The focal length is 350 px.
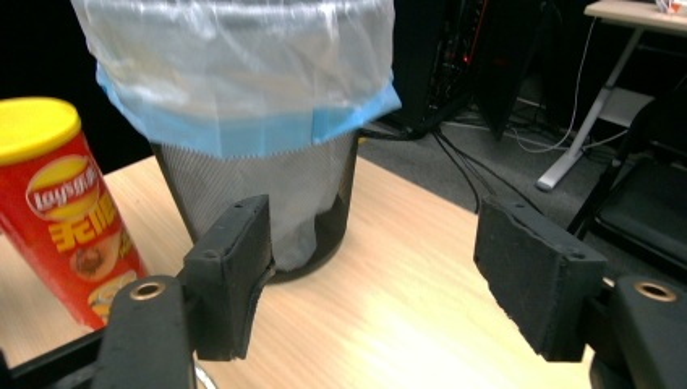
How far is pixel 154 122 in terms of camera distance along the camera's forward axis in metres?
0.23

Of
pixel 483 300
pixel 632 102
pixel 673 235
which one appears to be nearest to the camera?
pixel 483 300

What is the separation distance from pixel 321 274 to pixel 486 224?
31.1 centimetres

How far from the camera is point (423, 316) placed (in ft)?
1.18

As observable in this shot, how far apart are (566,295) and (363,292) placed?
321mm

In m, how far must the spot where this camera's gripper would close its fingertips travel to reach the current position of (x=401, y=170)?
1.58

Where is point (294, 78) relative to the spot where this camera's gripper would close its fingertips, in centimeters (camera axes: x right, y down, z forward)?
(-3.8, -7.7, 10.1)

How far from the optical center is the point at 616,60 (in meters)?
1.58

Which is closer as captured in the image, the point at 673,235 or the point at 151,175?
the point at 151,175

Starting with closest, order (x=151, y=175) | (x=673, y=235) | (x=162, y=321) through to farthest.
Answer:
(x=162, y=321) < (x=151, y=175) < (x=673, y=235)

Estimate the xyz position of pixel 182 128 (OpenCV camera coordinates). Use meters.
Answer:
(-0.100, -0.041, 0.219)

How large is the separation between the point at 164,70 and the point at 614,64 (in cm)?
199.3

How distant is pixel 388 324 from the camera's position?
0.35 metres

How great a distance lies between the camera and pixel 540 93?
202.0 centimetres

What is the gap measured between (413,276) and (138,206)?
0.36 m

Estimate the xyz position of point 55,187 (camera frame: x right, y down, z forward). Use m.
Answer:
(-0.175, -0.004, 0.213)

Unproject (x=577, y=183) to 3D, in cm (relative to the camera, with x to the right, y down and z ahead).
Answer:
(113.0, -4.9, 168.4)

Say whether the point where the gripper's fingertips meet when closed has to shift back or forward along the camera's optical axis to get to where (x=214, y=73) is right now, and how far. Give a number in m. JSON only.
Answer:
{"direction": "forward", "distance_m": 0.084}

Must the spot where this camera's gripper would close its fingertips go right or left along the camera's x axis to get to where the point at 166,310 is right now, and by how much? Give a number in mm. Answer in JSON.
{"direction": "left", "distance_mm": 39}

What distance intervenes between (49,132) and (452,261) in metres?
0.39

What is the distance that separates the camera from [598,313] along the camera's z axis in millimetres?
66

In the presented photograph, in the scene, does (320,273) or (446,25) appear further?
(446,25)

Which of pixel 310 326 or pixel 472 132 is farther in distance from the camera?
pixel 472 132

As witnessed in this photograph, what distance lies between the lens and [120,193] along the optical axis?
1.565 feet

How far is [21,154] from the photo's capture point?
7.63 inches

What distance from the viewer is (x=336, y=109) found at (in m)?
0.24

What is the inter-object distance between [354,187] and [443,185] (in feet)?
3.83
